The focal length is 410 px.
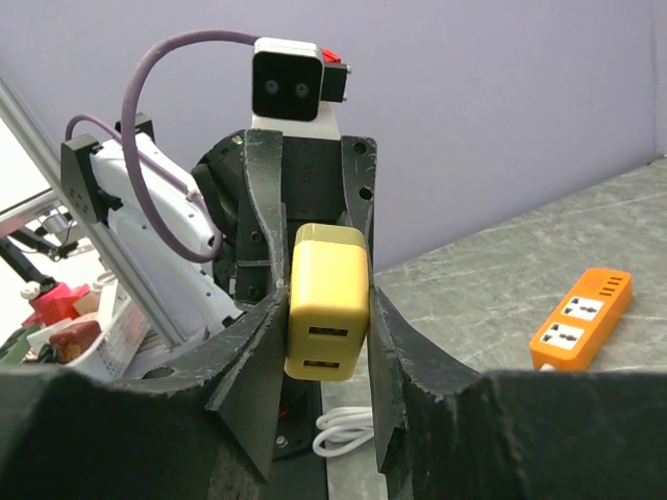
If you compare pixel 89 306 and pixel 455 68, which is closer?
pixel 455 68

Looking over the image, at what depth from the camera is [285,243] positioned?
0.602 ft

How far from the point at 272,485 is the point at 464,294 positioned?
363 mm

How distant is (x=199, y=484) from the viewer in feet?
0.23

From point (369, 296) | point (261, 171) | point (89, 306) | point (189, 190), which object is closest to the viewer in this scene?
point (369, 296)

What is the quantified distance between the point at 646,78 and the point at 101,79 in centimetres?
92.8

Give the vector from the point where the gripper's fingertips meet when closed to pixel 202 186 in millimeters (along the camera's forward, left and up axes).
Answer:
(172, 104, 66)

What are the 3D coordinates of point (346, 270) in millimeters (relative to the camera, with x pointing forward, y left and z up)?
(139, -2, -8)

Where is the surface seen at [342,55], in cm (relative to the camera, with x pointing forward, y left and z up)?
(66.4, -0.2, 31.2)

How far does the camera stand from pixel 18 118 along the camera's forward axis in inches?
23.91

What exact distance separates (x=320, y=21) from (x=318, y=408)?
1.878 ft

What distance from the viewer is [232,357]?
8.6cm

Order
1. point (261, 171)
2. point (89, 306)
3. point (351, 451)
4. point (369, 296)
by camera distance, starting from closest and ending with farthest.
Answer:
1. point (369, 296)
2. point (261, 171)
3. point (351, 451)
4. point (89, 306)

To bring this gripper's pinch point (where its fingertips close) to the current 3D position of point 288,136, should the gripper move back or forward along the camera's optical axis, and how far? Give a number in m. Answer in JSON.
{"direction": "forward", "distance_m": 0.093}

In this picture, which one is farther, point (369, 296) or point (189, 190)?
point (189, 190)

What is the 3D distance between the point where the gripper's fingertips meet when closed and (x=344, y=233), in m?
0.03

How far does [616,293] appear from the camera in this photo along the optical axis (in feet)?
1.50

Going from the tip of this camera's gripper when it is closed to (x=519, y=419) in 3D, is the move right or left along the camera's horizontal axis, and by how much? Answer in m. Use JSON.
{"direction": "right", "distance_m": 0.019}

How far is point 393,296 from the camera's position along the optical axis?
679 mm

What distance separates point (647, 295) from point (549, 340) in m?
0.15

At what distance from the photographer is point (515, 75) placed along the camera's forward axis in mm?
706

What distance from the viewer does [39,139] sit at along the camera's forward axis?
62.9 cm

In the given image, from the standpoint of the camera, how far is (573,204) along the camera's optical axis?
715 millimetres

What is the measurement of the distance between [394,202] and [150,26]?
1.594 feet

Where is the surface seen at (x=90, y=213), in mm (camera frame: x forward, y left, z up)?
(465, 287, 40)

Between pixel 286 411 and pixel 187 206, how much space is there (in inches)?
11.33

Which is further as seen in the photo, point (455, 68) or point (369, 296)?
point (455, 68)
